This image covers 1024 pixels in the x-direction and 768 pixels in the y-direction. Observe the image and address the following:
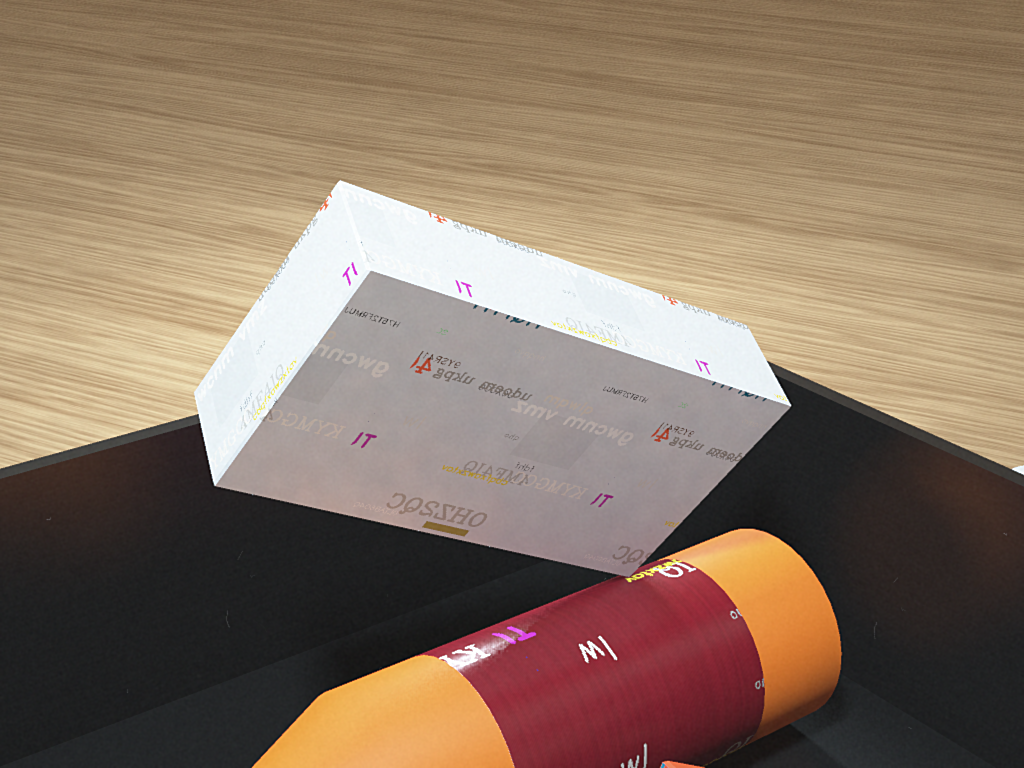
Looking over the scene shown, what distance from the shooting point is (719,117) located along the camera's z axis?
151.1 centimetres

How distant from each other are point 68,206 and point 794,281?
54.6 centimetres

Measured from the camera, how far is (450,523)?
0.56 meters

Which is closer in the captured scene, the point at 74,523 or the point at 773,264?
the point at 74,523

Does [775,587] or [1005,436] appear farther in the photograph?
[1005,436]

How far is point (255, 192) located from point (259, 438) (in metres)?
0.82

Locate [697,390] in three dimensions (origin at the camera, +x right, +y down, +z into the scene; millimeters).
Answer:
(61, 2, 549)

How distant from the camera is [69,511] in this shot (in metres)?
0.61

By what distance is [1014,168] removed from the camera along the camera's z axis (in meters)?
1.37

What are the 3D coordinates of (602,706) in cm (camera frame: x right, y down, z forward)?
(3.0, 10.8, 56.1)

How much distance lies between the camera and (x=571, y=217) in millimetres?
1244

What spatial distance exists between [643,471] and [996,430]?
0.40m

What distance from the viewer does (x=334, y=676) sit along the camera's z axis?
684mm

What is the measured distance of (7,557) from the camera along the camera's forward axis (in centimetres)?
60.1

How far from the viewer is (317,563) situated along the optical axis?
2.262 feet

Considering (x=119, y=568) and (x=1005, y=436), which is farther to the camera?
(x=1005, y=436)

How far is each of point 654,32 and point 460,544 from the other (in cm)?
121.0
